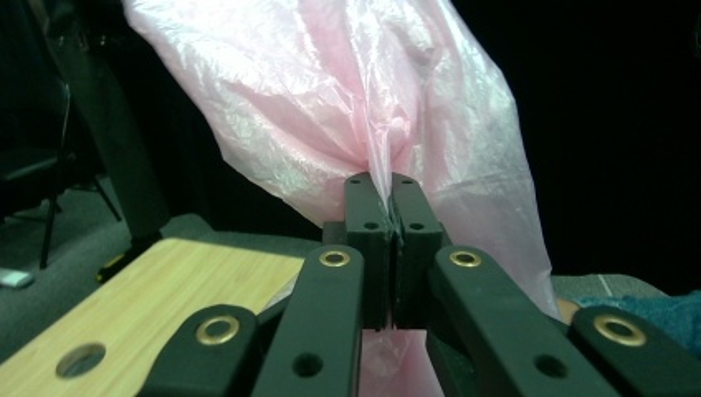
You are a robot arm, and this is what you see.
hey which is further back, pixel 258,234 or the pink bag at 348,91
A) pixel 258,234 B) the pink bag at 348,91
-> A) pixel 258,234
Tell me the distance between the camera and pixel 177,105.
A) 133.1 centimetres B) 255.5 centimetres
-> A) 133.1 centimetres
Based on this photo, what's the distance between the pink bag at 348,91 and pixel 463,171?
A) 29.0 centimetres B) 4.9 centimetres C) 16.0 centimetres D) 8.8 centimetres
-> B) 4.9 centimetres
